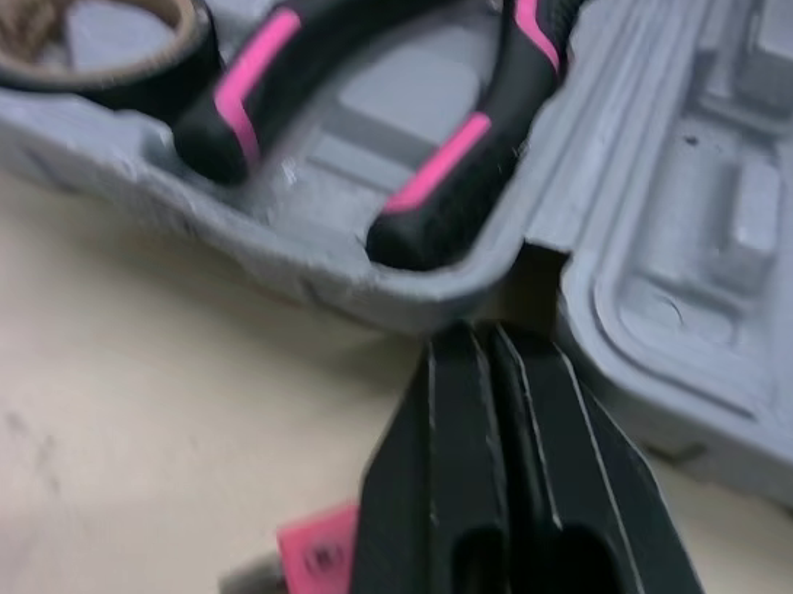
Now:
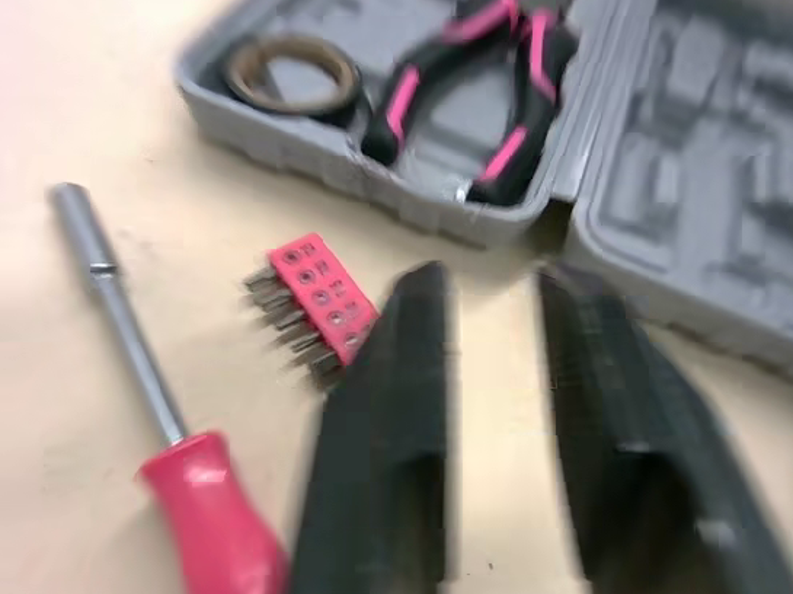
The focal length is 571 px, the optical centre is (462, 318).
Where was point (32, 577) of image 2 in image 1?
out of view
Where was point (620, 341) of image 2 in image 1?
on the gripper
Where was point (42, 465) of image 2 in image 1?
out of view
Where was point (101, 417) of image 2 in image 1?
out of view
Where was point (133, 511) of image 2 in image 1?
out of view
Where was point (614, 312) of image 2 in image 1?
on the gripper
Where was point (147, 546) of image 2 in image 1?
out of view
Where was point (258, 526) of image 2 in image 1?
out of view
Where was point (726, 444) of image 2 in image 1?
on the gripper
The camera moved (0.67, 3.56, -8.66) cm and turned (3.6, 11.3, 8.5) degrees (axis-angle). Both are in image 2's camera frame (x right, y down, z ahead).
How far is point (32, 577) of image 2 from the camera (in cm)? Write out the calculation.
In image 1: out of view, so can't triangulate
Depth ≈ 12.4 cm
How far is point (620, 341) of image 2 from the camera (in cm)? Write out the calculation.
In image 1: it moves with the camera, so can't triangulate
Depth ≈ 7.2 cm
